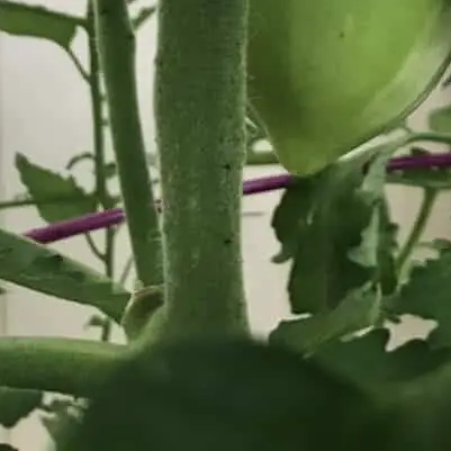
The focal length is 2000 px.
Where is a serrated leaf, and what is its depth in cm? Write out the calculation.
Location: (331, 235)
Opposite edges: (308, 313), (352, 164)
Apparent span = sqrt((352 - 308)^2 + (313 - 164)^2) = 155 px
Physical span ≈ 3.8 cm
Depth = focal length * physical span / apparent span = 2000 * 3.8 / 155 = 49.0 cm
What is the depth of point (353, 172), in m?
0.504
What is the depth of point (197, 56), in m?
0.330
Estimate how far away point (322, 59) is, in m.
0.362
